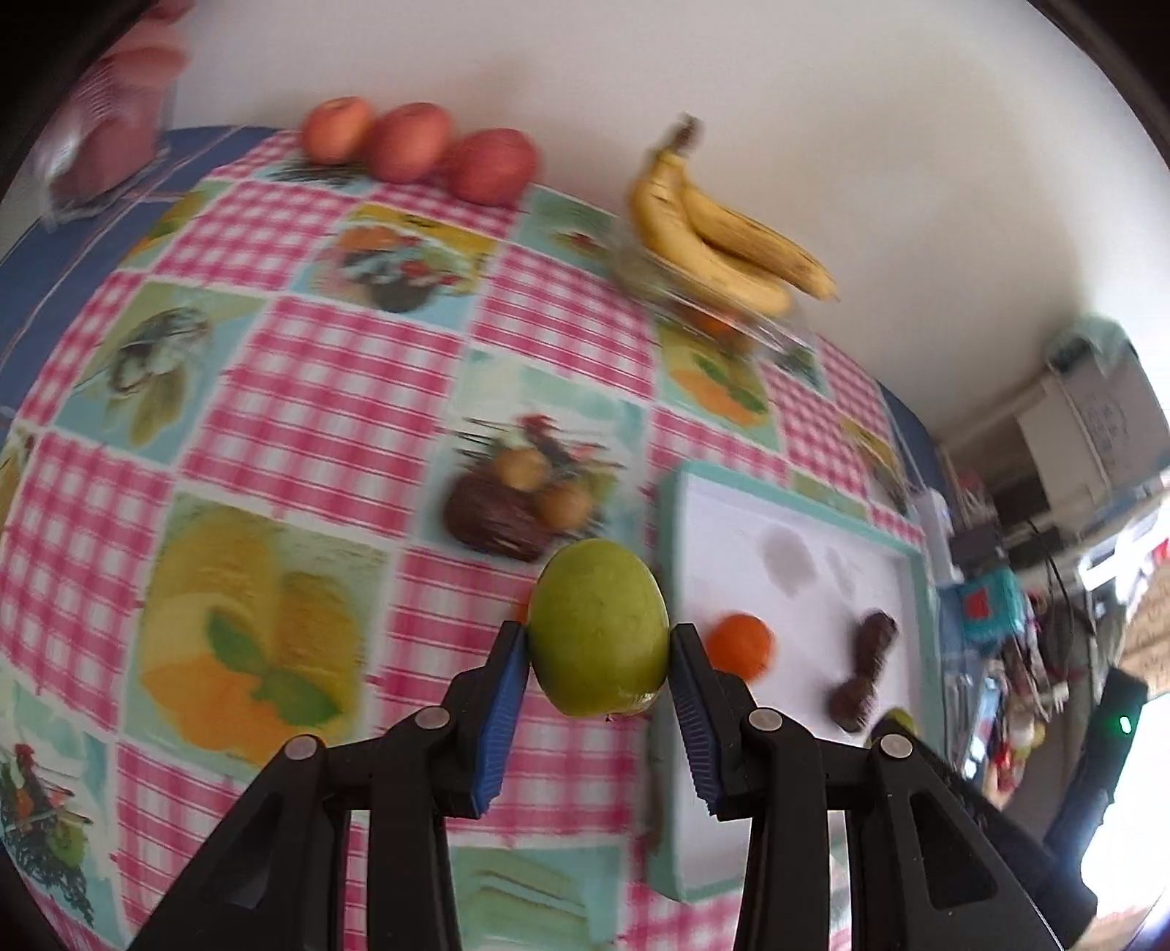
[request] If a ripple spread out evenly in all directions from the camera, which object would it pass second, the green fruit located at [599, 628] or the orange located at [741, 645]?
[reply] the orange
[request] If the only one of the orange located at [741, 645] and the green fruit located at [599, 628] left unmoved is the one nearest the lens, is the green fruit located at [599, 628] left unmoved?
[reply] yes
